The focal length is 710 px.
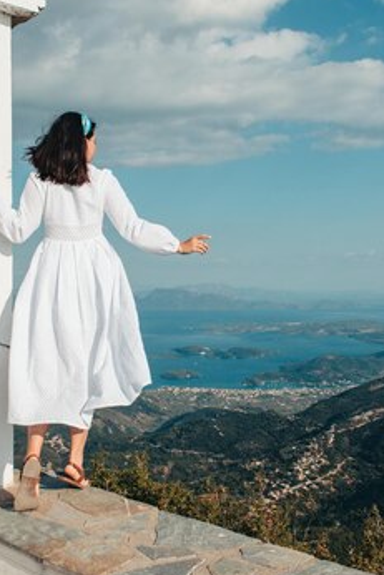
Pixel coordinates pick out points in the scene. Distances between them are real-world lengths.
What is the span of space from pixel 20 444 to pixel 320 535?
20.2 meters

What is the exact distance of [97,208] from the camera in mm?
3410

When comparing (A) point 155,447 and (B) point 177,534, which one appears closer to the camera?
(B) point 177,534

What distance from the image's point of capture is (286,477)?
52.8 m

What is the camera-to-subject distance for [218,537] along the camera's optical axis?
3.06 meters

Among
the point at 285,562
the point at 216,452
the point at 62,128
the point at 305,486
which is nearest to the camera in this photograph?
the point at 285,562

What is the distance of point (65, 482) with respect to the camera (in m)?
3.81

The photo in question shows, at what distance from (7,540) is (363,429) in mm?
69163

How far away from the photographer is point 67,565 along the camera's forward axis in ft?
8.49

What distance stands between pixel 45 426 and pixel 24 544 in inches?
30.2

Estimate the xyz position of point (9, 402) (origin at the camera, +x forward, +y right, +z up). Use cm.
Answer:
(337, -86, -54)

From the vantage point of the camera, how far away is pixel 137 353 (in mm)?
3452

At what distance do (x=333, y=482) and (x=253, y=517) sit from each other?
38.6 meters

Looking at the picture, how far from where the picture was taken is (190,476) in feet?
182

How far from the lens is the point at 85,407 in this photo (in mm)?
3397

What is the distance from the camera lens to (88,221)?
11.1ft

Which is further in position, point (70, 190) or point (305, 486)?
point (305, 486)

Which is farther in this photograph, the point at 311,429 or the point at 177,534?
the point at 311,429

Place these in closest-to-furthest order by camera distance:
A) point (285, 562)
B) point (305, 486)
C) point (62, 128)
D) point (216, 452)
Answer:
1. point (285, 562)
2. point (62, 128)
3. point (305, 486)
4. point (216, 452)

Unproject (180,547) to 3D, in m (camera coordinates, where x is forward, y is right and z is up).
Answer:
(2.90, -0.05, -1.03)

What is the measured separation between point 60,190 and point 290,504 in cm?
4452

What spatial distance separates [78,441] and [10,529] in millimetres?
726

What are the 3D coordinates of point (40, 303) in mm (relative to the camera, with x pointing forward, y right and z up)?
(3296, -702, -71)
